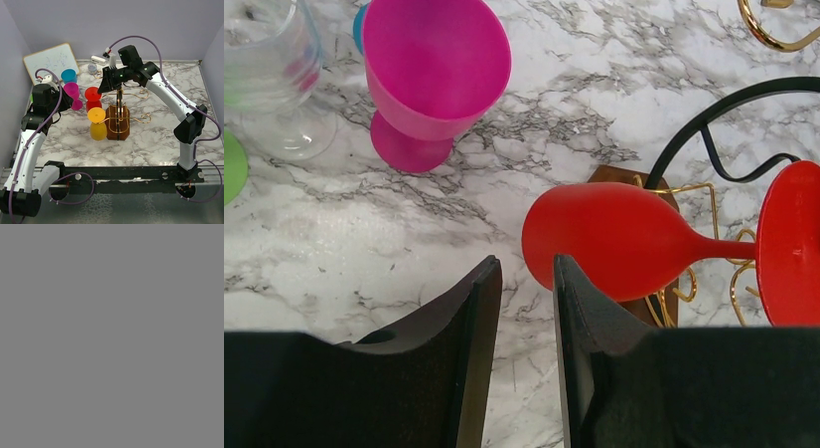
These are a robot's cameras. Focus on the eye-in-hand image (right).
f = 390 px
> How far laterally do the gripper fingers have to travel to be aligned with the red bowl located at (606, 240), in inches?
right by 1.9 inches
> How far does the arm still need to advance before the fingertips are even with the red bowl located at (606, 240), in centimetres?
approximately 6.6 centimetres
